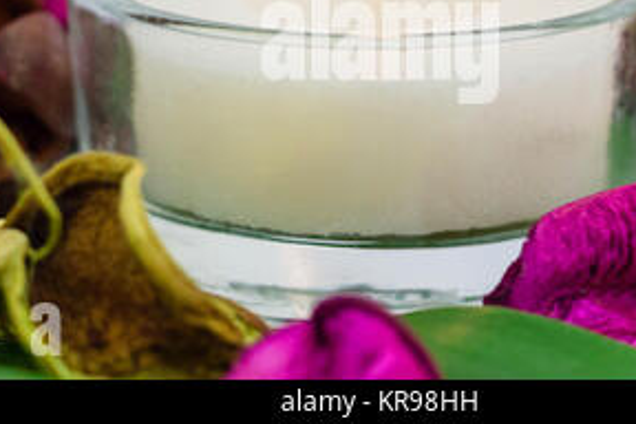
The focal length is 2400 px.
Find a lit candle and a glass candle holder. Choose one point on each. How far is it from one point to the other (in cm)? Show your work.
Lit candle: at (374, 115), depth ~ 18.0 cm
Glass candle holder: at (367, 135), depth ~ 18.1 cm
Difference in the image plane ~ 0.2 cm
Depth difference = 18.1 - 18.0 = 0.1 cm
Straight-line distance = sqrt(difference in the image plane**2 + depth difference**2) = sqrt(0.2**2 + 0.1**2) = 0.2 cm
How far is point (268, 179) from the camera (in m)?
0.18
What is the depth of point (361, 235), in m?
0.18
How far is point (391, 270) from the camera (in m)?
0.18
